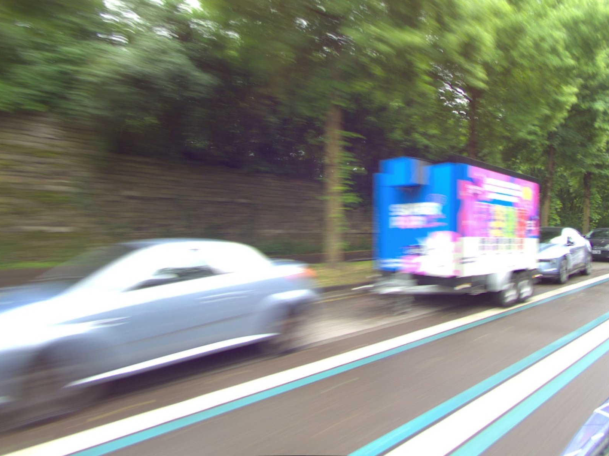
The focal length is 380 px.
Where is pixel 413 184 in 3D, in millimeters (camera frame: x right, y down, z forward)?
(2067, -798, 7142)

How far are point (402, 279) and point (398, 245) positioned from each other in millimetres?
963

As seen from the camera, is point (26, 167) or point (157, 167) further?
point (157, 167)

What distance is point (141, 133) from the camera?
44.2ft

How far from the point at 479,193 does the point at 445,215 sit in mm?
807

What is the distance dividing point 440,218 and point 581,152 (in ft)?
56.7

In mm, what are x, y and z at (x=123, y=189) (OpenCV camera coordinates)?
(-5584, -1138, 11625)

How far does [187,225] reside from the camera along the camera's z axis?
12.7 metres

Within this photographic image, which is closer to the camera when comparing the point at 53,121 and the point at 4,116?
the point at 4,116

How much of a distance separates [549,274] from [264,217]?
952cm

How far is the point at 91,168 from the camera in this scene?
11.1 metres

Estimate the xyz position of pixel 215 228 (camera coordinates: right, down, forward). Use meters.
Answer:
(-3.16, 0.03, 13.43)

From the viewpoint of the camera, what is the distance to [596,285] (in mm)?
9682

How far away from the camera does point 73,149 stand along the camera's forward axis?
1086cm

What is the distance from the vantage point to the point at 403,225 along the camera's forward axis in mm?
7311

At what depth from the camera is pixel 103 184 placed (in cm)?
1128

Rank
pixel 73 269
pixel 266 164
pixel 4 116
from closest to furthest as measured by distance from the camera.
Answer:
pixel 73 269
pixel 4 116
pixel 266 164

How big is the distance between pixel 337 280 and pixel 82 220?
7.56m

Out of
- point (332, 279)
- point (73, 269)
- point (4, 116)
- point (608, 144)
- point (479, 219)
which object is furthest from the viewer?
point (608, 144)

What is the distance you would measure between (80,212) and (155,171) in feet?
8.36

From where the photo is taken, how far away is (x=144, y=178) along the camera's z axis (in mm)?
12057

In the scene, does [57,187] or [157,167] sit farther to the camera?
[157,167]

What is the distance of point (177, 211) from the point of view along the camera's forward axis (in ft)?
41.4
